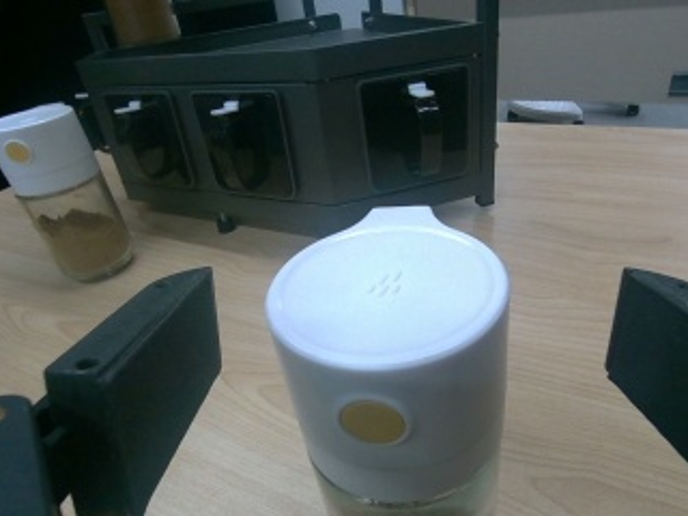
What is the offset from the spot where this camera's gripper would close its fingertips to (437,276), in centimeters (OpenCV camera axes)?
(0.9, -0.4, 0.7)

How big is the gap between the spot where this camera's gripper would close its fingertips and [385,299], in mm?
6

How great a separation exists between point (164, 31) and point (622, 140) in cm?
49.4

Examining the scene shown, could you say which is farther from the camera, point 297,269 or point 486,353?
point 297,269

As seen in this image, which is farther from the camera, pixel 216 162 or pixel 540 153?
pixel 540 153

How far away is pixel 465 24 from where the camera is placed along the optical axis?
329mm

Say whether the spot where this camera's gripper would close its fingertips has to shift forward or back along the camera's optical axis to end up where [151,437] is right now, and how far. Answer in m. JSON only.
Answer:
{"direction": "back", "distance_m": 0.037}

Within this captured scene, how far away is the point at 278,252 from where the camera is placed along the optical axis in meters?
0.410

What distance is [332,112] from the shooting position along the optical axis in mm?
336

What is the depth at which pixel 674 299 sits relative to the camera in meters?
0.077

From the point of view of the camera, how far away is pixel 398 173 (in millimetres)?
369

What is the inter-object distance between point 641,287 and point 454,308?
0.126 feet

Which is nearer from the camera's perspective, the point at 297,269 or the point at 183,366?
the point at 183,366

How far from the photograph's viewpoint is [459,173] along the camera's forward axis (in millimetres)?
382

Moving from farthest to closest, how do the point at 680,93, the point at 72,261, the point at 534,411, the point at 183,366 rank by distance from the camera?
1. the point at 680,93
2. the point at 72,261
3. the point at 534,411
4. the point at 183,366

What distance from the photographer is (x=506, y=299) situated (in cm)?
10.7

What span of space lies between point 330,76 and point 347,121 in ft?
0.110

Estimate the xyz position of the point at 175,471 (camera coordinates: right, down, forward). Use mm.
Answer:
(-86, 109, 242)

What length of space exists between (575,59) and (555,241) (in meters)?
1.380

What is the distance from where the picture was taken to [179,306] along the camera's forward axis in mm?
81

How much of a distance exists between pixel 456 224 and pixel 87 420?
0.369 m

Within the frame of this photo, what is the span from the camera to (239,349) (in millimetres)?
313

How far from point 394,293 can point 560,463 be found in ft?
0.501

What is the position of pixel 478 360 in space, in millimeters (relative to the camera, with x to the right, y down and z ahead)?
(30, 22, 101)

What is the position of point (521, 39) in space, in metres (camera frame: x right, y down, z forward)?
(0.583, -0.716, 1.495)

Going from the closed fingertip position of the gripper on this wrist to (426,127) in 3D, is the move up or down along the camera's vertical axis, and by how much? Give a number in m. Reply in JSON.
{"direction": "up", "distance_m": 0.102}

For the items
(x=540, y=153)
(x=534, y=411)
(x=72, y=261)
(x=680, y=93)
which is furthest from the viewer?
(x=680, y=93)
